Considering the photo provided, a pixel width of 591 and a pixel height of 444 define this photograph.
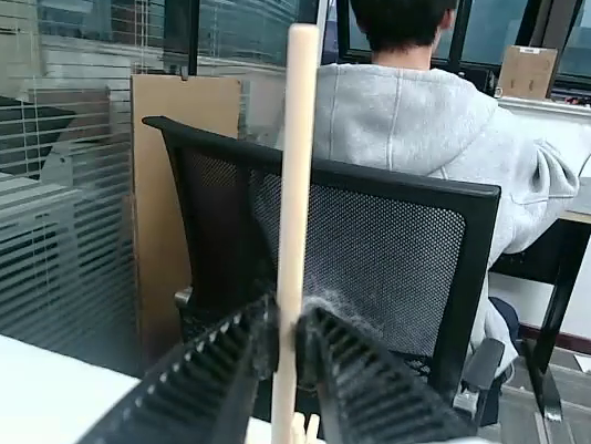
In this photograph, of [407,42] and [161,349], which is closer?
[407,42]

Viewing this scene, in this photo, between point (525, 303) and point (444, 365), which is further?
point (525, 303)

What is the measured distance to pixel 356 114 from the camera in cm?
79.0

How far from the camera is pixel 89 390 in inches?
19.40

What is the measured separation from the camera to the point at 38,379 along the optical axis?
0.50 metres

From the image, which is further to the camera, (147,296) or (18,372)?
(147,296)

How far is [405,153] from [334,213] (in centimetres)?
20.1

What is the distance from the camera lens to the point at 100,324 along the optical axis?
4.010 feet

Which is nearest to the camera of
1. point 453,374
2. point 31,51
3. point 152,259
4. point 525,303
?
point 453,374

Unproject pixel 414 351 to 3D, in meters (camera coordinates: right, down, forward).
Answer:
(0.167, 0.181, 0.687)

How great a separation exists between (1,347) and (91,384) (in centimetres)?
11.9

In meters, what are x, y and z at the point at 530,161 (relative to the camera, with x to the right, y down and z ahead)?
(0.371, -0.096, 0.778)

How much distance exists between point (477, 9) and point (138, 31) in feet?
4.90

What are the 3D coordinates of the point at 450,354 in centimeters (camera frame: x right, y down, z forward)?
(20.5, 17.5, 64.6)

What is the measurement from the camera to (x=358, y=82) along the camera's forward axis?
2.595 feet

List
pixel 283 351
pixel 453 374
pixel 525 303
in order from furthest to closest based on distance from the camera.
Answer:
pixel 525 303 > pixel 453 374 > pixel 283 351

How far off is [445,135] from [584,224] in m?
1.20

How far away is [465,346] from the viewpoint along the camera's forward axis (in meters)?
0.63

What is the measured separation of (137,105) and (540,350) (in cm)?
167.1

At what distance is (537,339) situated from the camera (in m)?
2.03

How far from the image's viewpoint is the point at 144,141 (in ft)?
3.80

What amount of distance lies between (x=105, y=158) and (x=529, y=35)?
5.728 feet

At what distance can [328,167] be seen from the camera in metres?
0.60
